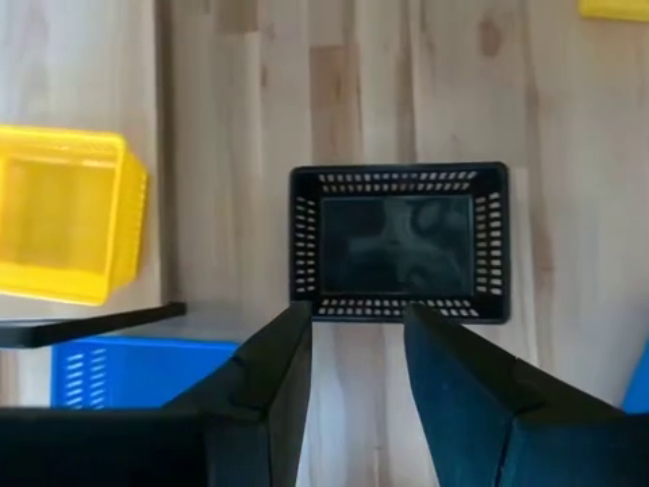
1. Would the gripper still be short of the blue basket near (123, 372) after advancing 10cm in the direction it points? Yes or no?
Yes.
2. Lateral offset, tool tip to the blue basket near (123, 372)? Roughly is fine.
19cm left, roughly.
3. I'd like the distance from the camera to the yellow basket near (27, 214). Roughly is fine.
That's 36cm.
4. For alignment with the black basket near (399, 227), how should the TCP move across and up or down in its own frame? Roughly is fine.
It's 5cm right and 5cm down.
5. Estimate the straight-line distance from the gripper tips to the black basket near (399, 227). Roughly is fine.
Distance is 26cm.
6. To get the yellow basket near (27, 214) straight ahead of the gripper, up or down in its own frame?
Shift down.
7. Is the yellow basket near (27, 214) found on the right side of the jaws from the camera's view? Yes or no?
No.
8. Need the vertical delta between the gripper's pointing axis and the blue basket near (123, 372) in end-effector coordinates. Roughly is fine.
Moving 18cm down aligns it.
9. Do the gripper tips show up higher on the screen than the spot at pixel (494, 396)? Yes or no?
Yes.
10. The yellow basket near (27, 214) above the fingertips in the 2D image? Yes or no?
Yes.
